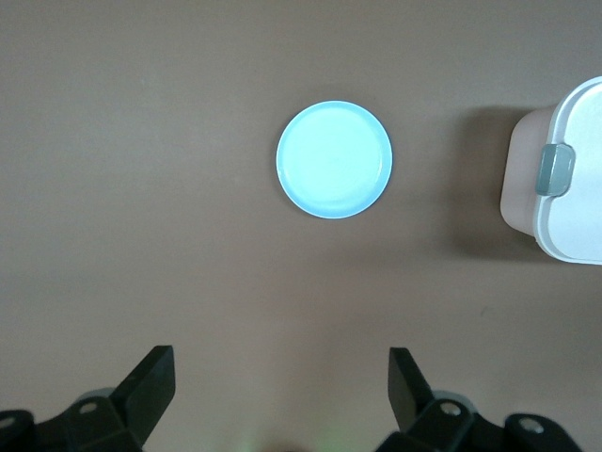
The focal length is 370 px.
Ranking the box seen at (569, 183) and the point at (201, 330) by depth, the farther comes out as the point at (201, 330).
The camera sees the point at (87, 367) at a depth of 65.7 centimetres.
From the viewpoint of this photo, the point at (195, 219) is 61.2 centimetres away.
